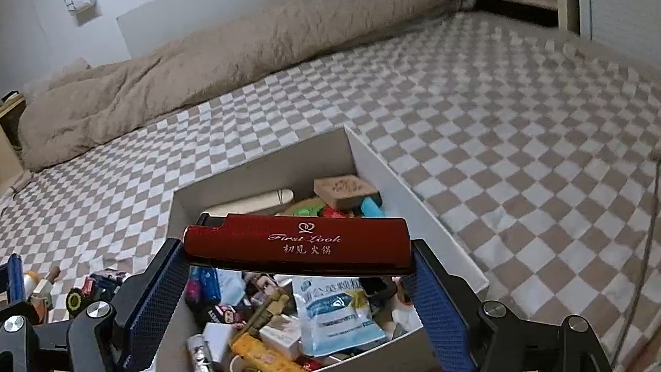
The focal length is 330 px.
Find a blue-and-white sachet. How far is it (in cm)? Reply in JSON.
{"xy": [336, 314], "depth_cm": 24.8}
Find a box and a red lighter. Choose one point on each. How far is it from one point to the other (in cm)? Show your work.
Box: pixel (420, 216), depth ≈ 28.4 cm
Red lighter: pixel (299, 243), depth ≈ 10.8 cm
Difference in the image plane ≈ 11.7 cm
Depth difference = 28.4 - 10.8 = 17.6 cm
Total distance = √(difference in the image plane² + depth difference²) = √(11.7² + 17.6²) = 21.1 cm
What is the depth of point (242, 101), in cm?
97.2
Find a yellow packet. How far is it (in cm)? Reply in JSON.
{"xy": [259, 353], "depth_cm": 24.3}
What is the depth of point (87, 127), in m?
1.024
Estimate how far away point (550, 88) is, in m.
0.529
